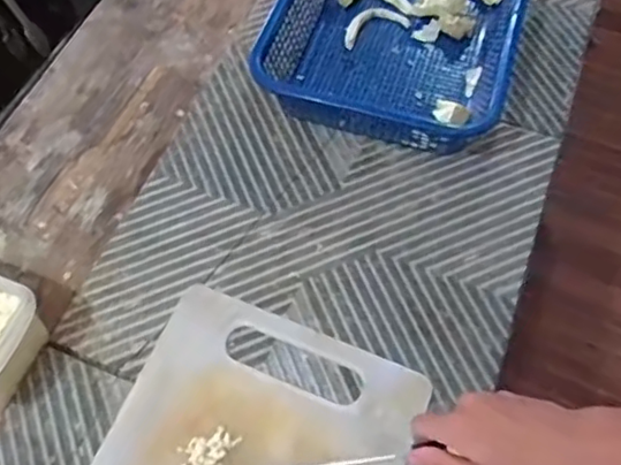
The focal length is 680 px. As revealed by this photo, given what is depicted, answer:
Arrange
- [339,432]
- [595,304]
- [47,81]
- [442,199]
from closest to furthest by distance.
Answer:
1. [339,432]
2. [442,199]
3. [47,81]
4. [595,304]

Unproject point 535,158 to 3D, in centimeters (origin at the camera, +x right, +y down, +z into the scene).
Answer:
(24.3, -8.2, 73.7)

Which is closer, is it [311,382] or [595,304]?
[311,382]

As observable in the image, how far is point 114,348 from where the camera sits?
0.657 m

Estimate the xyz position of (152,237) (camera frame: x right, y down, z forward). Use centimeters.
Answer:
(-16.0, 0.4, 69.9)

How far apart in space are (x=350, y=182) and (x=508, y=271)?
18.2cm

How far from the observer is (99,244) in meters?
0.711

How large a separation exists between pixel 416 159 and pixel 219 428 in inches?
13.14

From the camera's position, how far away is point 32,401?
637 mm

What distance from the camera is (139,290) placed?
26.74 inches

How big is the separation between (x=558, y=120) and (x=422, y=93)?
15.2 centimetres

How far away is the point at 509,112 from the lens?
0.754 metres

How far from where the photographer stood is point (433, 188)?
71.9 centimetres

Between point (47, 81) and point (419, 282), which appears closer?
point (419, 282)

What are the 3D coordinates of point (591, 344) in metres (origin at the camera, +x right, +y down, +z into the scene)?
(0.669, 0.262, 1.664)

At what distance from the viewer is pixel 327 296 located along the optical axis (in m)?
0.670

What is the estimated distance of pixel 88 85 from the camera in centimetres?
79.7

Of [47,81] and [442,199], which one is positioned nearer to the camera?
[442,199]

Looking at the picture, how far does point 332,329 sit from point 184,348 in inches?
5.43

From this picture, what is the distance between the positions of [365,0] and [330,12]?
4.9 cm

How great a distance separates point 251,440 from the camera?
613mm

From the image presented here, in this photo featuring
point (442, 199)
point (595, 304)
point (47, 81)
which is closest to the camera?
point (442, 199)

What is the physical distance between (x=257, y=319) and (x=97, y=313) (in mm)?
156
